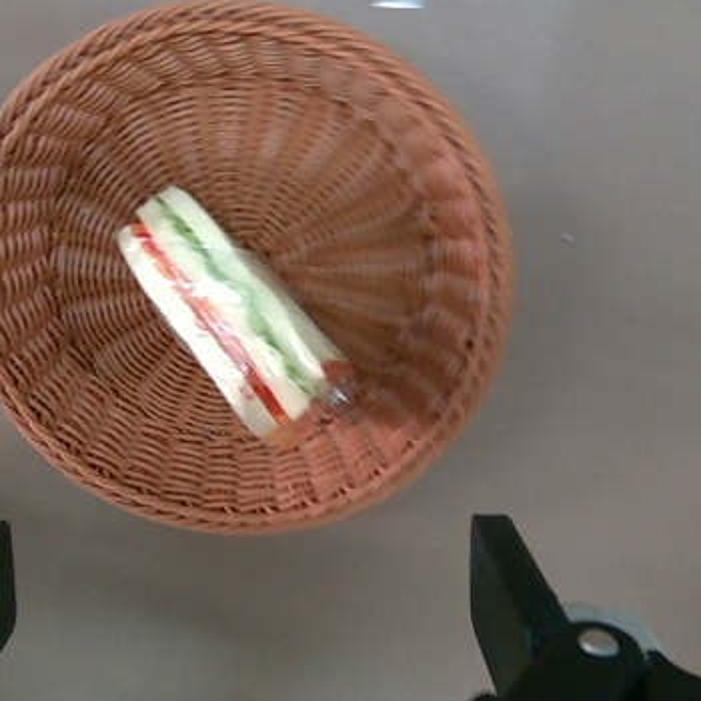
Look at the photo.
Which way must the camera pan, left or right, for the sandwich at (235,321) to leave the frame without ever passing the middle?

Right

If the image were mirrored left to right before planning, on which side, left or right, would the sandwich at (235,321) appear?

Right

